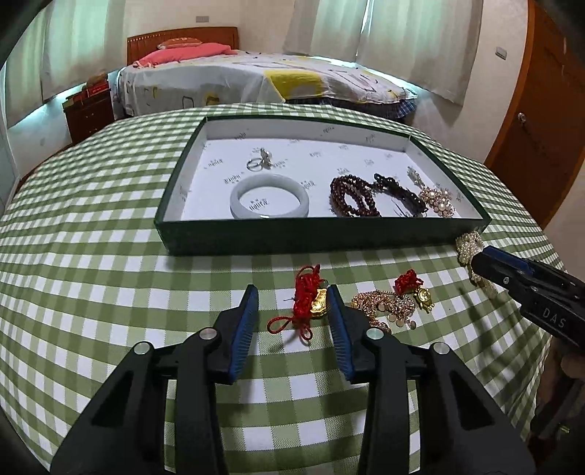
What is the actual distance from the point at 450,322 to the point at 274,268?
0.481ft

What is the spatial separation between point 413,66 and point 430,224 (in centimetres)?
165.8

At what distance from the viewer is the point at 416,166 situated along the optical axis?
0.312 metres

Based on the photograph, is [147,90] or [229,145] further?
[147,90]

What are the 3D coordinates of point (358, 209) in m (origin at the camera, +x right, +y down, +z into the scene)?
(0.062, -0.025, 0.207)

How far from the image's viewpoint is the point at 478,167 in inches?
17.07

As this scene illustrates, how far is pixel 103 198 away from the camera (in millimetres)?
181

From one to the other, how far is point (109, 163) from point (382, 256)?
361mm

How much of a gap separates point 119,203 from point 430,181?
39.9 centimetres

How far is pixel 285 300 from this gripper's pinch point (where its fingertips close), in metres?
0.012

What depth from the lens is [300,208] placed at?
193 millimetres

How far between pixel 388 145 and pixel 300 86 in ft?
1.198

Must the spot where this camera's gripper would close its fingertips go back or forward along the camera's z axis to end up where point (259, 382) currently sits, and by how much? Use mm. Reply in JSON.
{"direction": "back", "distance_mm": 28}

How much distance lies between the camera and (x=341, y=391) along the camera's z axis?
103 millimetres

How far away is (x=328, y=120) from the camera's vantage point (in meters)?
0.294

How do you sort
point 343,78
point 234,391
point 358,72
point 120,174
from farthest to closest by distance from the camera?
point 358,72 → point 343,78 → point 120,174 → point 234,391

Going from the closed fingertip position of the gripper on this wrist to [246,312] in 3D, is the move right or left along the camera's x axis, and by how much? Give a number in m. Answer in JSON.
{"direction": "left", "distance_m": 0.020}

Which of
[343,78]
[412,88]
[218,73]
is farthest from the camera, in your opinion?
[412,88]

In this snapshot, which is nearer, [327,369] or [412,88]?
[327,369]

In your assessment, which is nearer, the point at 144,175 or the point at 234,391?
the point at 234,391

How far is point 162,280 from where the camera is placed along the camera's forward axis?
135 mm

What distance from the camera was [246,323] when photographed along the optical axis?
0.291ft

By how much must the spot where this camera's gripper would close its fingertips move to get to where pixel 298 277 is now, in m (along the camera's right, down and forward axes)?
(0.004, -0.007, 0.016)

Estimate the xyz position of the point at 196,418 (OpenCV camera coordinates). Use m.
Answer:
(-0.025, 0.047, 0.039)

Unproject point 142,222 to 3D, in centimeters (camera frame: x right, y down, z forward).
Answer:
(-13.3, -1.2, 16.7)

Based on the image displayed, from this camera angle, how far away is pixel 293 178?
0.763 ft

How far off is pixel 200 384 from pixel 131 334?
9.3cm
